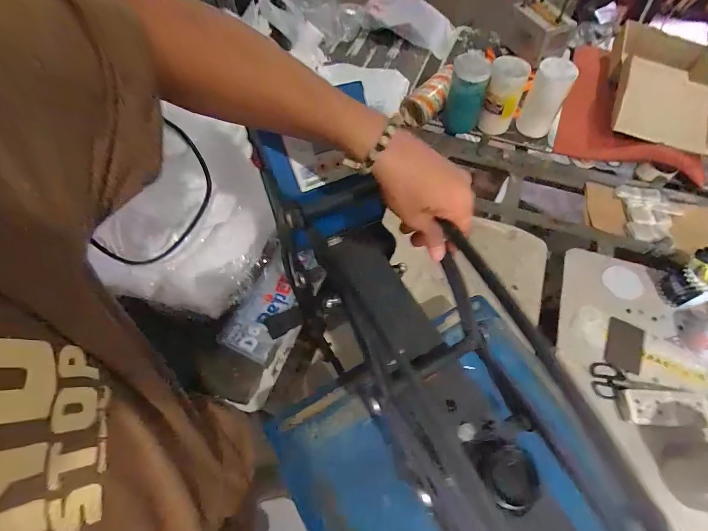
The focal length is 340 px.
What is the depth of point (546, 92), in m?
0.862
